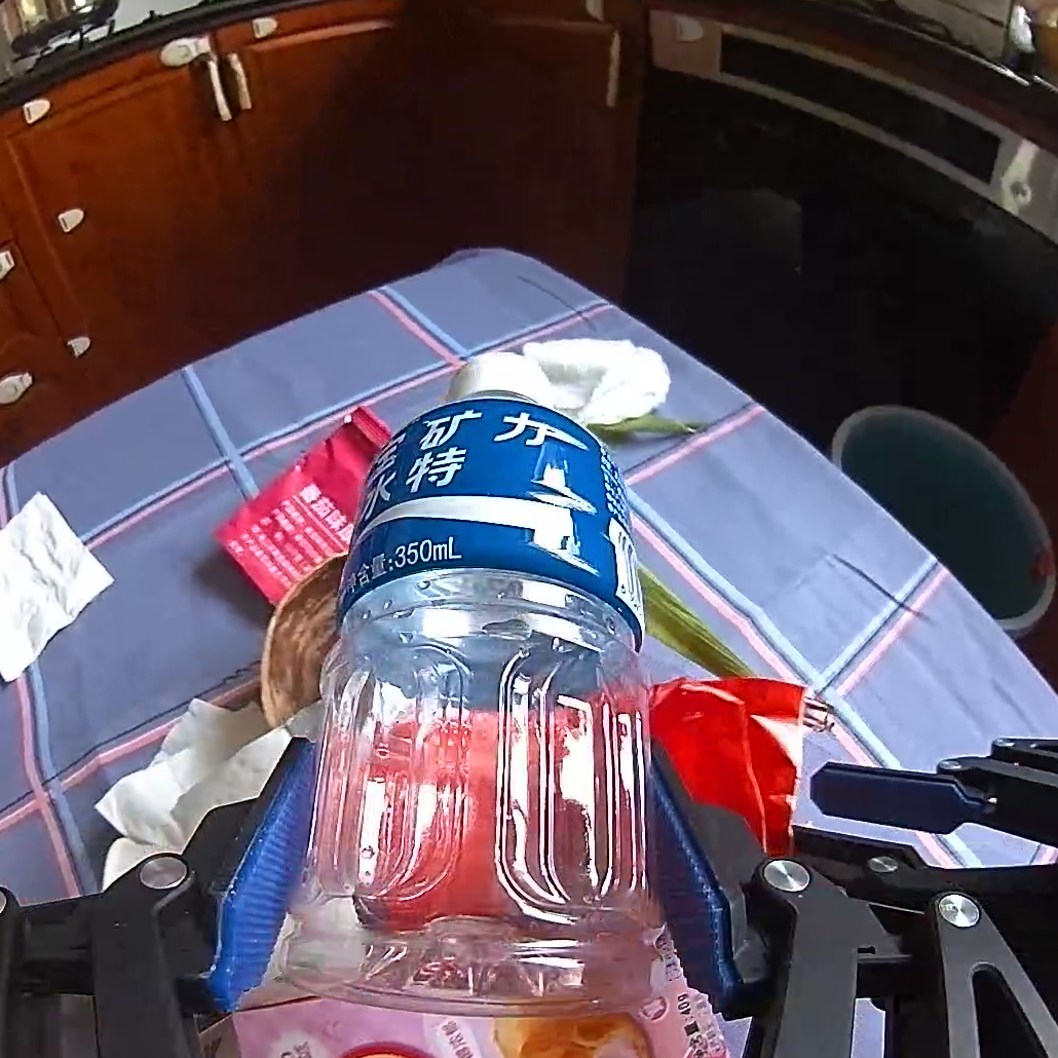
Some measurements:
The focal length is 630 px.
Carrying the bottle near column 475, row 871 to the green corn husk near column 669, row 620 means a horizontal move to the right in the frame.
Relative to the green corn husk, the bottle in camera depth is closer.
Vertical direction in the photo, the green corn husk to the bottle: down.
